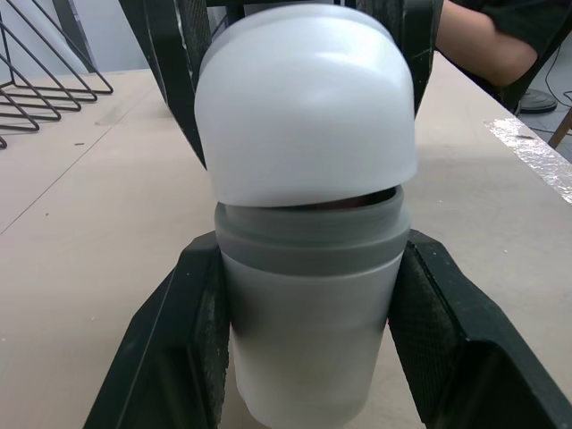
<question>Let me know the depth of the spot at 548,161. A rough figure will do.</question>
<answer>Around 25 cm</answer>
<question>The small rounded soap case at 307,294 and the spot at 510,166: which one is nearer to the camera?</question>
<answer>The small rounded soap case at 307,294</answer>
<question>Less than 60 cm between the lens and the spot at 470,148?</question>
<answer>Yes</answer>
<question>Distance from camera to the spot at 480,130: does it exceed 60 cm?</question>
<answer>No</answer>
<question>The spot at 341,329 or the spot at 246,390: which one is nearer the camera?</question>
<answer>The spot at 341,329</answer>
